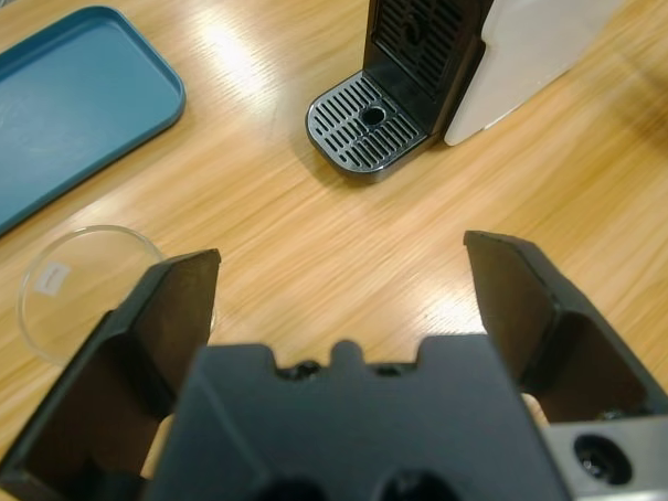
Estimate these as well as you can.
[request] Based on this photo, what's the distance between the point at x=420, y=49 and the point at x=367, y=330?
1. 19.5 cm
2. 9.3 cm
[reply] 1.
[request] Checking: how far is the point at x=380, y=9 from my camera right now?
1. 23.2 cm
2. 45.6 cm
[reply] 1.
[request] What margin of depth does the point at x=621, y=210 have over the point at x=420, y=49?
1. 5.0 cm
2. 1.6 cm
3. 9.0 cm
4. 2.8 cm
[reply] 1.
